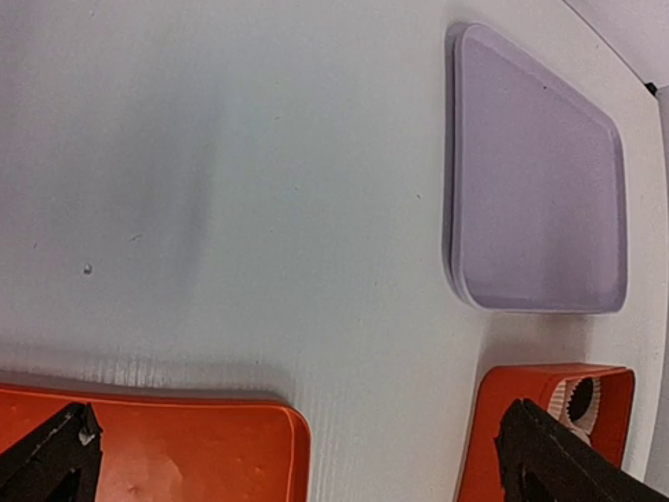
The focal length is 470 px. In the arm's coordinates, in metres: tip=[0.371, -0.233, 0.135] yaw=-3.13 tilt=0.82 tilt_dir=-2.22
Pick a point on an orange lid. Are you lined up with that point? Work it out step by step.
Orange lid: pixel (148, 465)
Where the gripper would land if it went straight down: (145, 350)
Error right in the picture ≈ -0.002 m
Error up in the picture ≈ -0.057 m
Picture right, in the arm's axes = (cos(yaw), sin(yaw)) = (cos(-3.13), sin(-3.13)) = (-1.000, -0.012)
Picture up, in the arm's axes = (-sin(yaw), cos(yaw)) = (0.012, -1.000)
Move = error right * picture right + error up * picture up = -0.002 * (-1.000, -0.012) + (-0.057) * (0.012, -1.000) = (0.001, 0.057) m
Target = tip + move = (0.371, -0.233) + (0.001, 0.057) = (0.372, -0.176) m
Length of the move = sqrt(0.001^2 + 0.057^2) = 0.057 m
Lined up (within 0.02 m)? 0.057 >= 0.02, so no
